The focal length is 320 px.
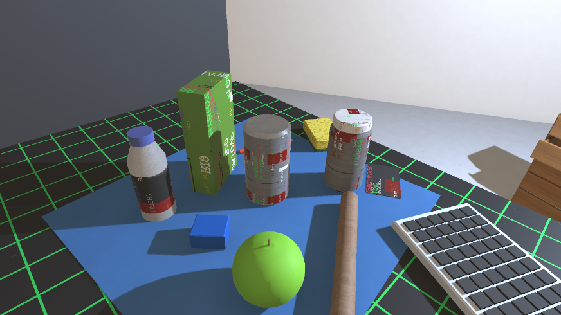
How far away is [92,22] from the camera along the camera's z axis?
25.51 inches

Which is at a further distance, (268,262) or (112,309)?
(112,309)

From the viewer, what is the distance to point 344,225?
0.413 metres

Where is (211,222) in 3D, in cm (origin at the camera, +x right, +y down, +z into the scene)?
(-8.9, 8.4, 41.3)

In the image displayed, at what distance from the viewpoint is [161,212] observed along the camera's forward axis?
439mm

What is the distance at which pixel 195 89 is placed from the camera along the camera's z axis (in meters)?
0.415

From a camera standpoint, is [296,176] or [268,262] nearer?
[268,262]

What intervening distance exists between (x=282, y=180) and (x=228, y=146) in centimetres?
11.3

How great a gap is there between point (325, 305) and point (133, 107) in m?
0.657

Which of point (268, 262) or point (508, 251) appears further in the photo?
point (508, 251)

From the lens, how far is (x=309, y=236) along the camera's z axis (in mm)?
429

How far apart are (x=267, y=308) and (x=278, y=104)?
532 mm

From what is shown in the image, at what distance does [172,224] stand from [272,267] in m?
0.195

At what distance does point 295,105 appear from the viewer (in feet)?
9.313

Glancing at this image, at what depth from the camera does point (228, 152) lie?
20.22 inches

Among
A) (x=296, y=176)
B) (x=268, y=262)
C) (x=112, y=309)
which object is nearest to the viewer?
(x=268, y=262)

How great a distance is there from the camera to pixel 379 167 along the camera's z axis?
566mm

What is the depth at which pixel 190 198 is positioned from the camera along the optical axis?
48.6 centimetres

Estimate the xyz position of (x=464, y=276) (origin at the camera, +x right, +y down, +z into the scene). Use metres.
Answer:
(0.211, 0.136, 0.364)

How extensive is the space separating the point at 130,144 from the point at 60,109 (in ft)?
1.331

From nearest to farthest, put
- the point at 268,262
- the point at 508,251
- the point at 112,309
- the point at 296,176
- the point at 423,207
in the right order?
the point at 268,262
the point at 112,309
the point at 508,251
the point at 423,207
the point at 296,176

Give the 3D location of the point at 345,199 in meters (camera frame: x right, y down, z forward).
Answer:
(0.093, 0.060, 0.457)

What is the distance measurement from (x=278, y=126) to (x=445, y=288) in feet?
0.910
